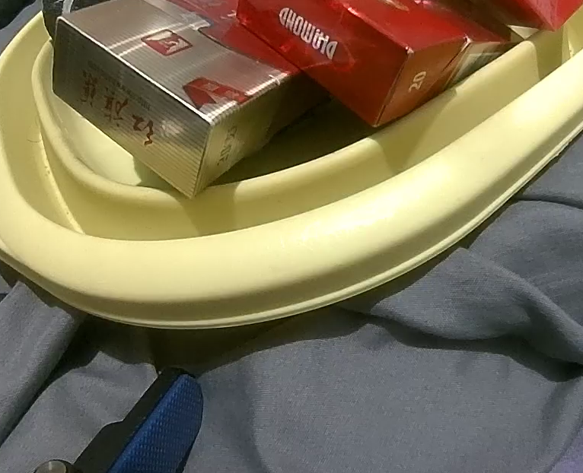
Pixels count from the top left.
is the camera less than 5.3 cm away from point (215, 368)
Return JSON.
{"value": false}
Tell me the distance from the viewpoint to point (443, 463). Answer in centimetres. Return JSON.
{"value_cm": 9.1}
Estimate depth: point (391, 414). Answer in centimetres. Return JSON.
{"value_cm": 10.0}
